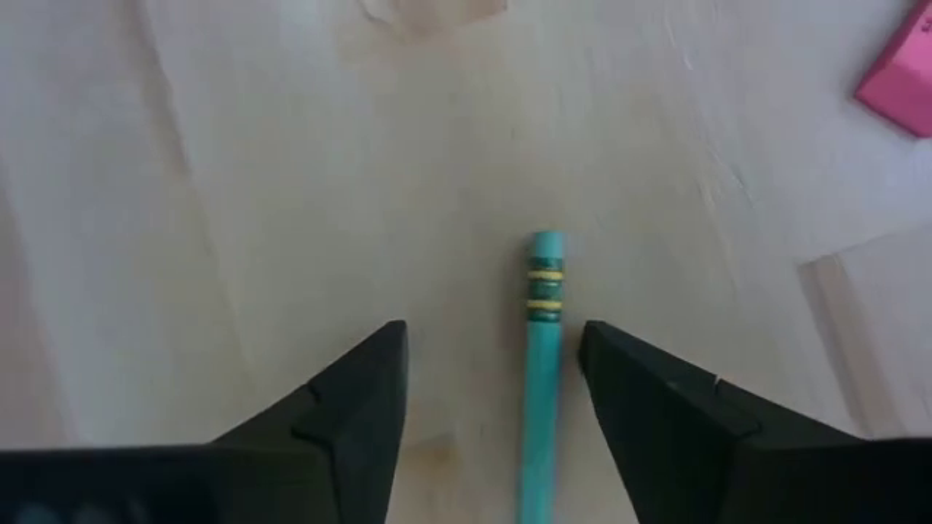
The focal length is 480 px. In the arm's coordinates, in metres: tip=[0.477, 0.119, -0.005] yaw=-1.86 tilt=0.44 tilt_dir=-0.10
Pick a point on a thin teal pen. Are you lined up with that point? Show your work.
Thin teal pen: pixel (545, 262)
Where the gripper would land: (508, 338)
Offset right in the image ≈ 0.008 m
Offset up in the image ≈ 0.017 m
Image right, in the arm's axes = (cos(yaw), sin(yaw)) = (cos(-1.86), sin(-1.86)) = (-0.285, -0.958)
Image up, in the arm's axes = (-sin(yaw), cos(yaw)) = (0.958, -0.285)
Move = offset right · image right + offset up · image up = 0.008 · (-0.285, -0.958) + 0.017 · (0.958, -0.285) = (0.014, -0.013) m
New position = tip + move = (0.477, 0.119) + (0.014, -0.013) = (0.491, 0.106) m
Distance to move = √(0.014² + (-0.013)²) = 0.019 m
Lined up (within 0.02 m)? 0.019 < 0.02, so yes
